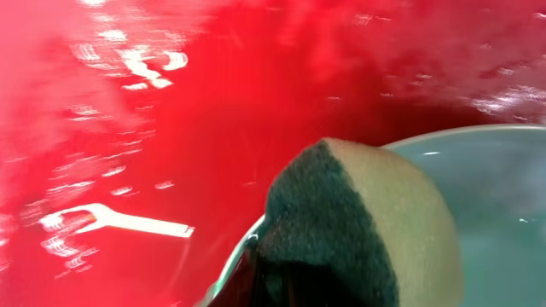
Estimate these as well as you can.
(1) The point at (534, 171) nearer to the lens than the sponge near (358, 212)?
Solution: No
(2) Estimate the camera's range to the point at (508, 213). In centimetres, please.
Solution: 10.1
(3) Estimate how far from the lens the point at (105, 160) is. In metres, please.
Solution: 0.105
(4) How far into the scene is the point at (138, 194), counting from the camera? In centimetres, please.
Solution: 10.8
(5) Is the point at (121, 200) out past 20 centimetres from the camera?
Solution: No
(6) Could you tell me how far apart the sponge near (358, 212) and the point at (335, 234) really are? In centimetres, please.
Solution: 0.8
